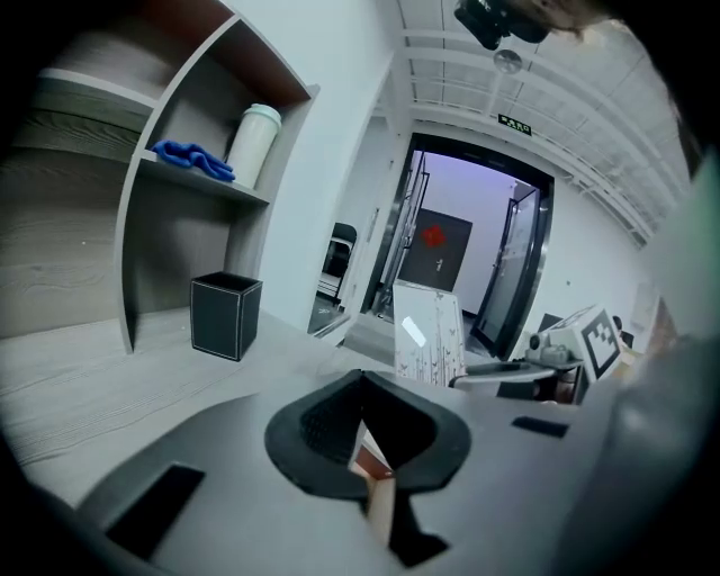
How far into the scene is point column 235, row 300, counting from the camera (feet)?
0.7
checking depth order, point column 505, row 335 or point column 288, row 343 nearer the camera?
point column 288, row 343
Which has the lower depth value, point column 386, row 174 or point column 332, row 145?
point column 332, row 145
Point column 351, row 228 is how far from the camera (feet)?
6.3
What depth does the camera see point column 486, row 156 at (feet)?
4.8
